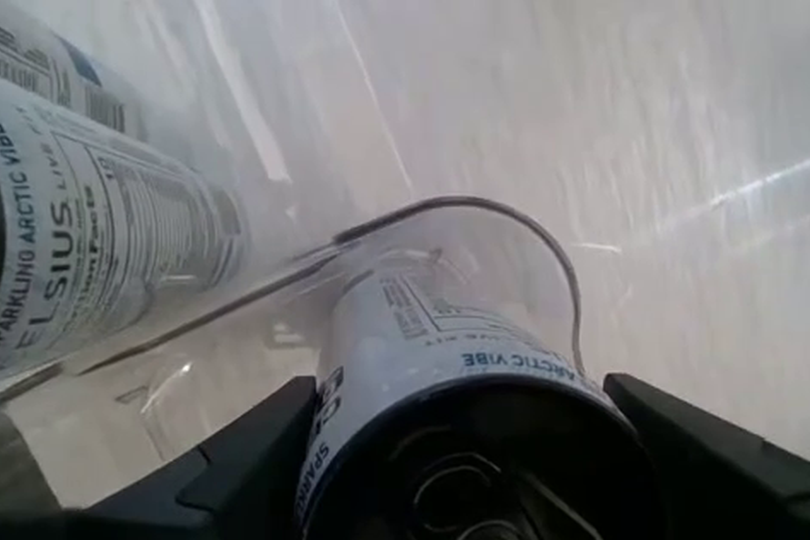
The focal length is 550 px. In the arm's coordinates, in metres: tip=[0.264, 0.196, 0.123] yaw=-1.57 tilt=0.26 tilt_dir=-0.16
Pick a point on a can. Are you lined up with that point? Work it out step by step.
Can: pixel (41, 233)
Spot straight below the gripper: (468, 398)
Gap right in the image ≈ -0.072 m
Gap up in the image ≈ 0.032 m
Image right, in the arm's axes = (cos(yaw), sin(yaw)) = (cos(-1.57), sin(-1.57)) = (0.001, -1.000)
Image up, in the arm's axes = (-sin(yaw), cos(yaw)) = (1.000, 0.001)
Move = gap right · image right + gap up · image up = -0.072 · (0.001, -1.000) + 0.032 · (1.000, 0.001) = (0.032, 0.072) m
Goal = tip + move = (0.264, 0.196) + (0.032, 0.072) = (0.296, 0.268) m
Distance to move = √(0.032² + 0.072²) = 0.079 m
Lined up (within 0.02 m)? 0.079 ≥ 0.02, so no
